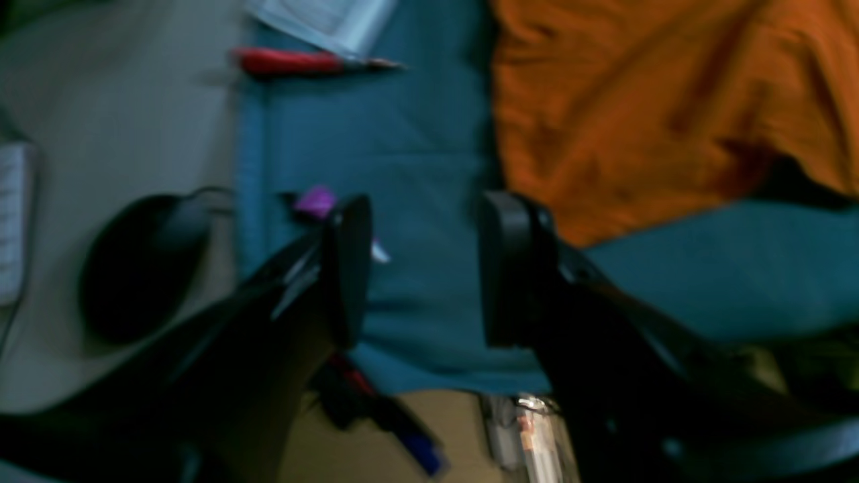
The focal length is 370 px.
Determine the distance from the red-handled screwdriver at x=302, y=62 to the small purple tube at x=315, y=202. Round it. 12 cm
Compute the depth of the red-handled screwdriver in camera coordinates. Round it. 30 cm
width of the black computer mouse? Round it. 7 cm
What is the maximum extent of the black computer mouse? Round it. 11 cm
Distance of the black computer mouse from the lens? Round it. 26 cm
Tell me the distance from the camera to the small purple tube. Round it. 28 cm
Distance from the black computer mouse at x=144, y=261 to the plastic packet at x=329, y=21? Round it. 24 cm
